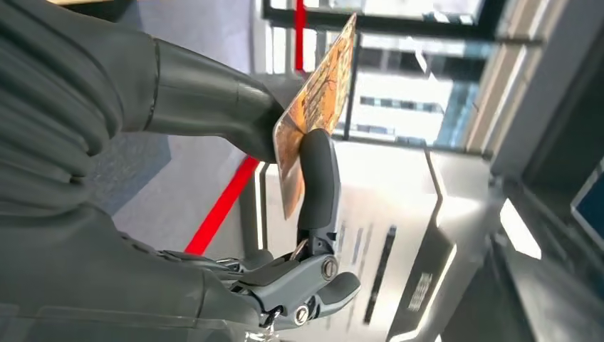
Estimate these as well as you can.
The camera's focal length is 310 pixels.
What's the range from the camera to the surface at x=172, y=244?
Looks like 2.10m.
